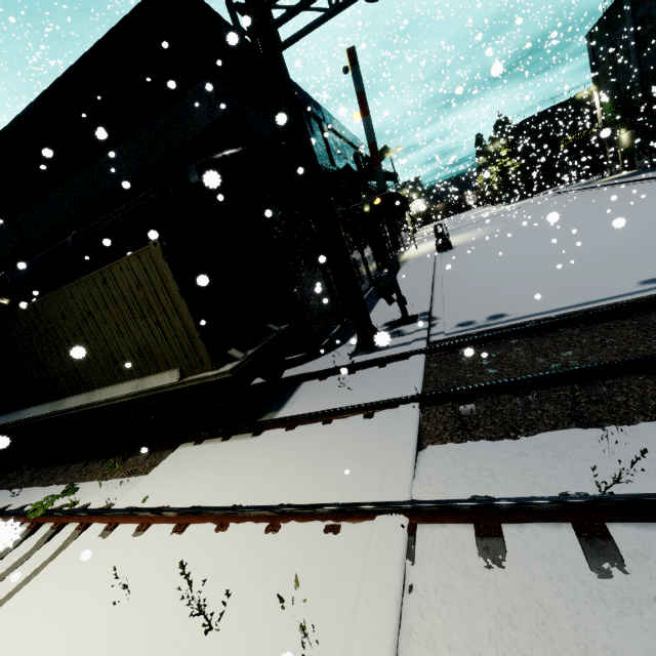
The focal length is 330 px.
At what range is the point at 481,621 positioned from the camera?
2.46 metres

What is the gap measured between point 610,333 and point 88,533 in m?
9.42

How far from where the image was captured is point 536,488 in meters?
3.30

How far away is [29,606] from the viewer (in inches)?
164

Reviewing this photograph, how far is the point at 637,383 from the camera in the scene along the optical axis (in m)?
4.34

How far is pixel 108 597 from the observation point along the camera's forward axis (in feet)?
12.7

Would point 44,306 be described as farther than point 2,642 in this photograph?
Yes

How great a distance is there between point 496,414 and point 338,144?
73.5 feet

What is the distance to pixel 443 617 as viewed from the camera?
257 cm

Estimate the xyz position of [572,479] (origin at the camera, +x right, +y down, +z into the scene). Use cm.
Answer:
(245, 152, 329)

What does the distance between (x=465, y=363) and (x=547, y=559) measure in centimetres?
410

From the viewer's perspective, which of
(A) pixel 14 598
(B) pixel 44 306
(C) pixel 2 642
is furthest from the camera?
(B) pixel 44 306

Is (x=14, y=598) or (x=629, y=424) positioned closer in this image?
(x=629, y=424)

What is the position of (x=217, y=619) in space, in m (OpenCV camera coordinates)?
(-1.05, 2.77, 3.12)

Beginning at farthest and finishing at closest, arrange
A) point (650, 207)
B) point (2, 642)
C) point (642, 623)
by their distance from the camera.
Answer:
point (650, 207), point (2, 642), point (642, 623)

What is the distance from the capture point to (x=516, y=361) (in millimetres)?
5953

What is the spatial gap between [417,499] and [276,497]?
76.3 inches

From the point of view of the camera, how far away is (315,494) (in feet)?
14.1

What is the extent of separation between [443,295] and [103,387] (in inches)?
455

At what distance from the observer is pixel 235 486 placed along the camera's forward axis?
510 cm

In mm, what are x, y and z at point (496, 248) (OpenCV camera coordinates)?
(9904, -4666, 19266)

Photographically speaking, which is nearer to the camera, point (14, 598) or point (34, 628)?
point (34, 628)

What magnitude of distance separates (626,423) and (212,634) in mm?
4978
